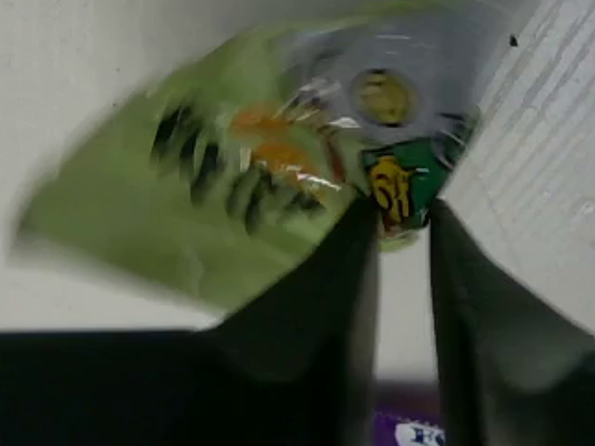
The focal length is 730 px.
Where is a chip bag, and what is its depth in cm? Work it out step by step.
Location: (215, 180)
Endpoints: (53, 242), (475, 80)
Apparent span = sqrt((475 - 53)^2 + (242 - 80)^2) = 452 px
Actual span ≈ 9.0 cm
Depth = focal length * actual span / apparent span = 730 * 9.0 / 452 = 14.5 cm
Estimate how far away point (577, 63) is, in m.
0.145
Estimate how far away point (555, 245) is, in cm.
18.0
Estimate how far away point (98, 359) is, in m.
0.034
